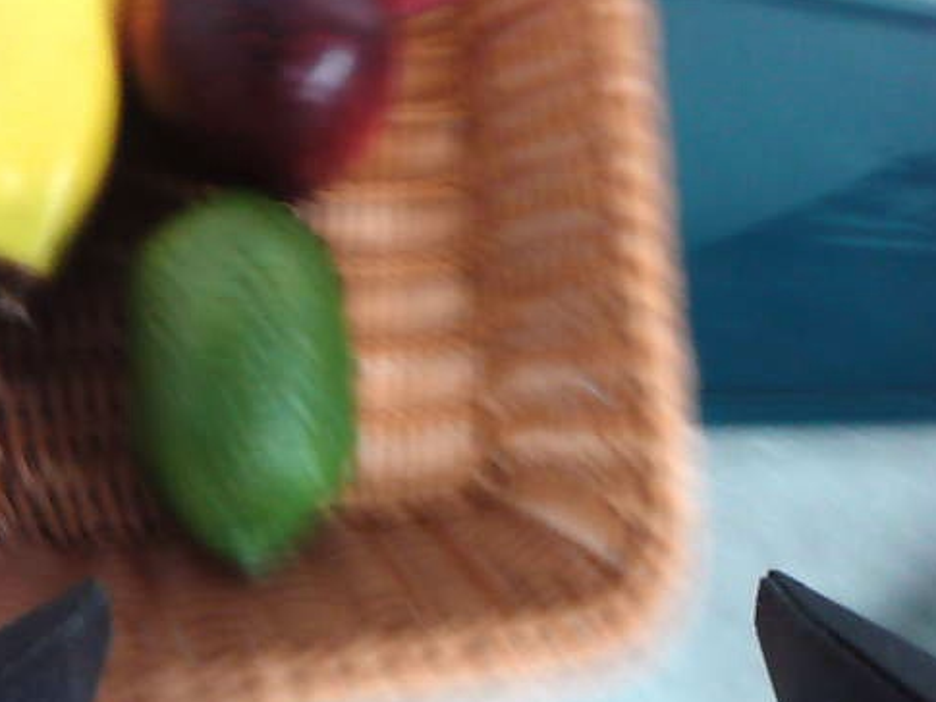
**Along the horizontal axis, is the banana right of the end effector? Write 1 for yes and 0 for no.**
0

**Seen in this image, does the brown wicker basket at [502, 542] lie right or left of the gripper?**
right

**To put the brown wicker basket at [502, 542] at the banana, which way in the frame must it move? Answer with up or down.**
up

